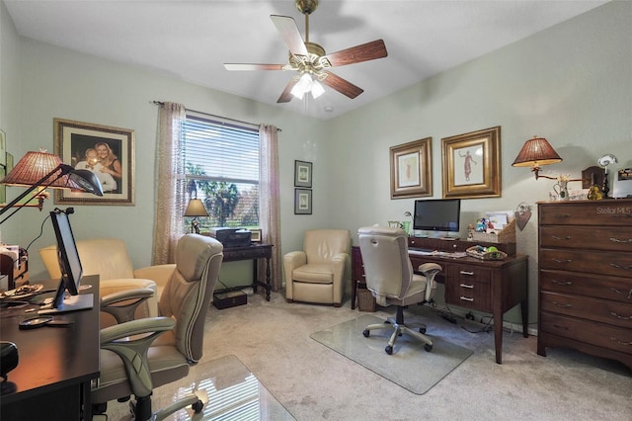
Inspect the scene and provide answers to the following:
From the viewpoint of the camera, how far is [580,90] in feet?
7.67

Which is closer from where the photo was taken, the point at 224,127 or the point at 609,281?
the point at 609,281

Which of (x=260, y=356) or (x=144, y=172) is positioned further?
(x=144, y=172)

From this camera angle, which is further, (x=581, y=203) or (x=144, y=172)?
(x=144, y=172)

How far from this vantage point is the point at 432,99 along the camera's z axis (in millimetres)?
3348

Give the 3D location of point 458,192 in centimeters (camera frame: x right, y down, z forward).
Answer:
(162, -21, 310)

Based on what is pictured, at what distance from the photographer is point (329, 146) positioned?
481 cm

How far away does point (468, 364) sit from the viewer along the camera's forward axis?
2.12 metres

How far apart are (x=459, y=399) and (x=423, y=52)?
9.97ft

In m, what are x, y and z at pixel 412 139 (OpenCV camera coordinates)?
(1.25, -0.92, 3.56)

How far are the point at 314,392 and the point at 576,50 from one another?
3.46 meters

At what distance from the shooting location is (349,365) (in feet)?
7.00

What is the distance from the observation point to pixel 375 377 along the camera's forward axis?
198cm

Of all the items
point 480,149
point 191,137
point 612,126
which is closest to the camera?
point 612,126

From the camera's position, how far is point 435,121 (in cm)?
332

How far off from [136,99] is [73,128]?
2.28ft

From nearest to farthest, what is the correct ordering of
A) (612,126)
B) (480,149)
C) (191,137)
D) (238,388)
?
(238,388), (612,126), (480,149), (191,137)

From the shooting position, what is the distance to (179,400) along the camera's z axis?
5.40 ft

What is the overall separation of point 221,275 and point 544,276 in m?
3.46

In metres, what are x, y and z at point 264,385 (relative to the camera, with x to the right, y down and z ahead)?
(-0.36, 1.20, 1.88)

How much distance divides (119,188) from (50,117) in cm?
86

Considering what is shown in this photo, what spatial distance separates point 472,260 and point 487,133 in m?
1.41

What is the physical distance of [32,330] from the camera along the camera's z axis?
99 cm
